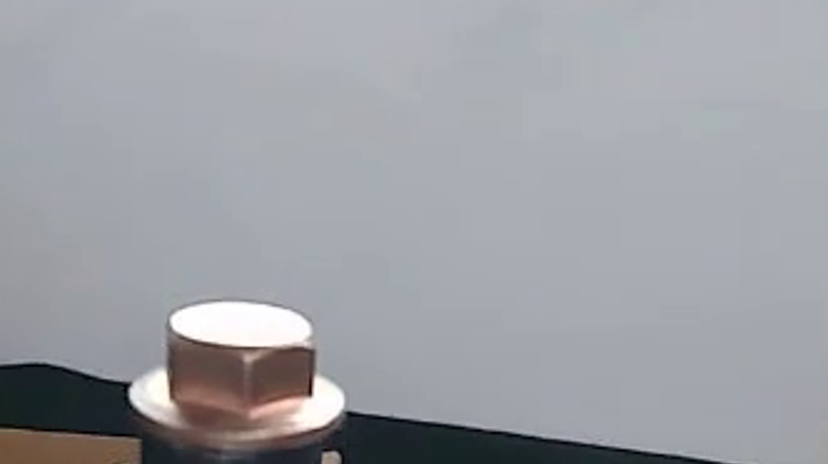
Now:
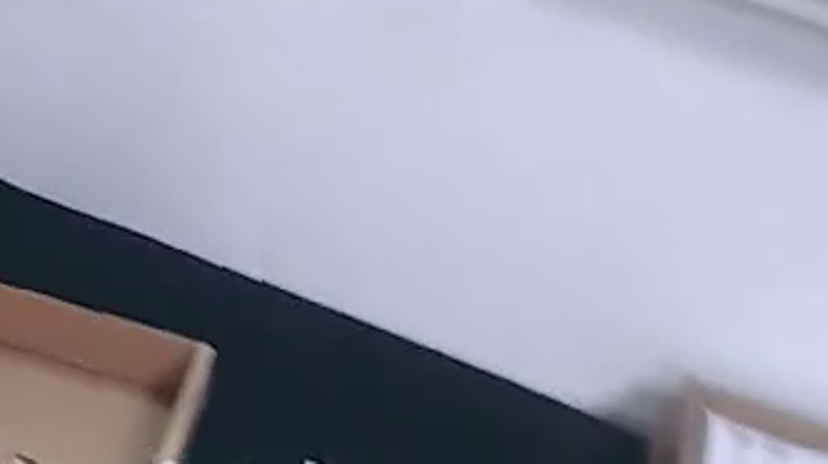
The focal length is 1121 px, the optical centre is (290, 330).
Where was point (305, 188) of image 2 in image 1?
[415, 281]
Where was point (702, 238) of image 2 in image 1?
out of view
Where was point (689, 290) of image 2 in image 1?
out of view
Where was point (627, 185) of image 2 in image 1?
[804, 160]
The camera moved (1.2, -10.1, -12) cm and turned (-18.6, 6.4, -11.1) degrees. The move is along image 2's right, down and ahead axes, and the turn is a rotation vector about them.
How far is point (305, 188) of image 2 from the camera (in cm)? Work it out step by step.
Match in image 1: (415, 281)
Lens distortion: small
With the camera's turn undone = (415, 281) rotated by (18.6, -6.4, 11.1) degrees = (337, -84)
Parallax in y = -84 − 188 = -272 px
Pixels from centre = -84 − 330 = -414 px
Depth = (focal length × move down − pixels from centre × move ahead) / parallax = (1121 × (-10.1) − (-414) × (-12)) / (-272) = (-11322.1 − 4968) / (-272) = -16290.1 / (-272) = 59.9 cm
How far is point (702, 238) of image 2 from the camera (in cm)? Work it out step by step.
Match in image 1: out of view, so can't triangulate
Depth ≈ 54.4 cm
